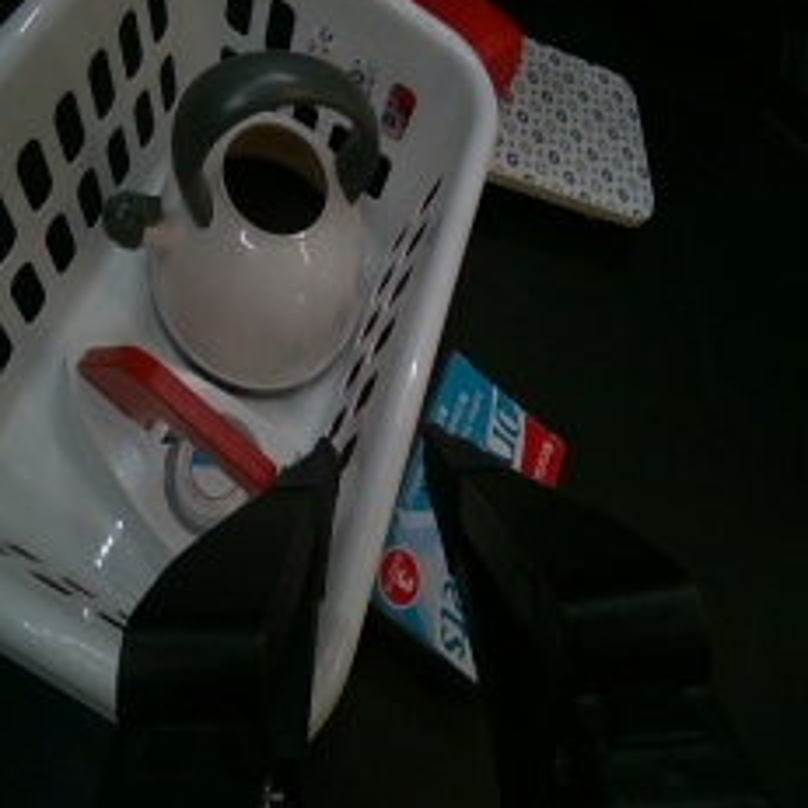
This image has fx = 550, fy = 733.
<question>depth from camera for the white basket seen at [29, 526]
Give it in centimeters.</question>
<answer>It's roughly 24.2 cm from the lens.</answer>
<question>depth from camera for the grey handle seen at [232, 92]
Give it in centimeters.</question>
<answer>It's roughly 21.8 cm from the lens.</answer>
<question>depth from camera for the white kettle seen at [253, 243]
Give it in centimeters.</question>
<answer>It's roughly 25.3 cm from the lens.</answer>
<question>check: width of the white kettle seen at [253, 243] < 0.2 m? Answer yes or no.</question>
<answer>yes</answer>
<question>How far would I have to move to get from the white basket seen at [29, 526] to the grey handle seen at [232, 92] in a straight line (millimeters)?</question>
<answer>They're about 168 mm apart.</answer>
